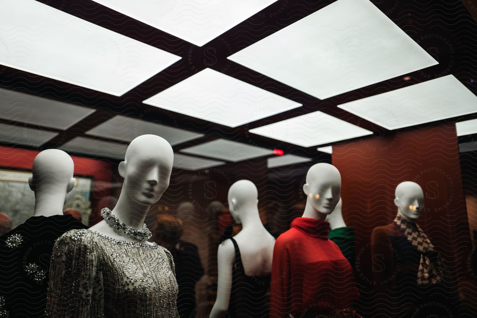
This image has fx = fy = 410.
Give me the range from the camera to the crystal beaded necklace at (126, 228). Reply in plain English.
The crystal beaded necklace at (126, 228) is at a depth of 139.4 cm.
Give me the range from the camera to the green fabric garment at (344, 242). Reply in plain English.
The green fabric garment at (344, 242) is at a depth of 192.7 cm.
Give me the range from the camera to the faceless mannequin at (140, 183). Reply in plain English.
The faceless mannequin at (140, 183) is at a depth of 142.6 cm.
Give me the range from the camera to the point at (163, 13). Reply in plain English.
The point at (163, 13) is at a depth of 173.0 cm.
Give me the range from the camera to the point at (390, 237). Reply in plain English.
The point at (390, 237) is at a depth of 191.9 cm.
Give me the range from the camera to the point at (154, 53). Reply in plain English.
The point at (154, 53) is at a depth of 169.6 cm.
